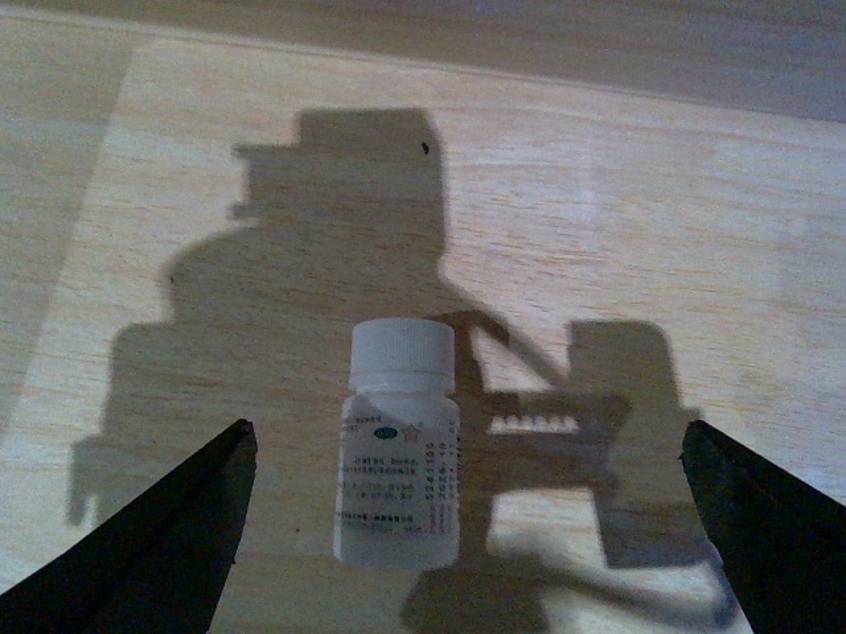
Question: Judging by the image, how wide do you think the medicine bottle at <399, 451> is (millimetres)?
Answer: 28

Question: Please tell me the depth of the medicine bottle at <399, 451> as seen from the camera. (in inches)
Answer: 4.6

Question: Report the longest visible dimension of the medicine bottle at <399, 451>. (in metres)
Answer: 0.055

